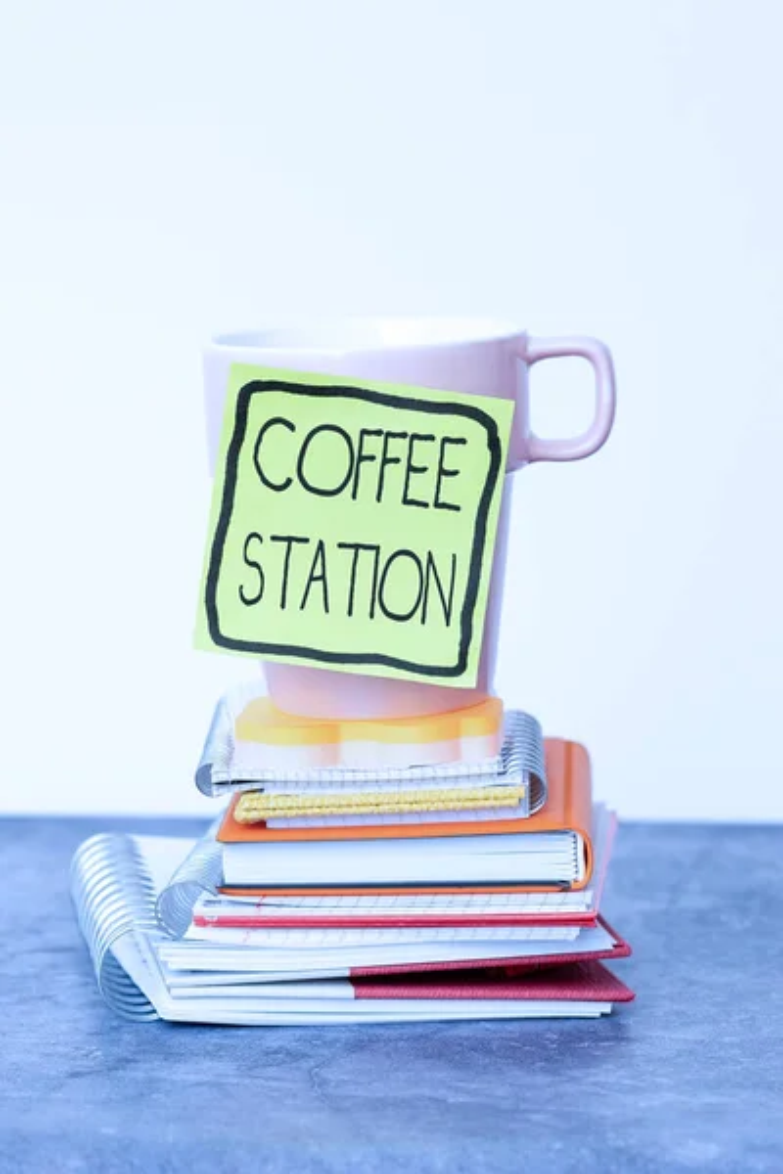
What's the as-the-crow-flies distance from the pink coffee mug at pixel x=415, y=366 to the green sticky note at pixel x=353, y=525? -> 4.5 cm
what depth is the orange notebook at pixel x=547, y=820 at -> 74.4 cm
Distance between the orange notebook at pixel x=547, y=820 and the spiral notebook at pixel x=318, y=961 please -> 7.1 cm
Q: distance between the red notebook at pixel x=394, y=920 and the spot at x=537, y=993? -> 4.4 cm
Straight-line distance, the spot at x=10, y=842 to the spot at x=325, y=724? -> 22.0 cm
how far away is the green sticky note at pixel x=353, y=525 from the camera in this shot -> 74.1 cm
What depth would a depth sensor at the camera report for the pink coffee mug at pixel x=415, y=366? -> 73.4 cm
What depth would a depth sensor at the camera report for the red notebook at pixel x=394, y=920? -> 74.3 cm
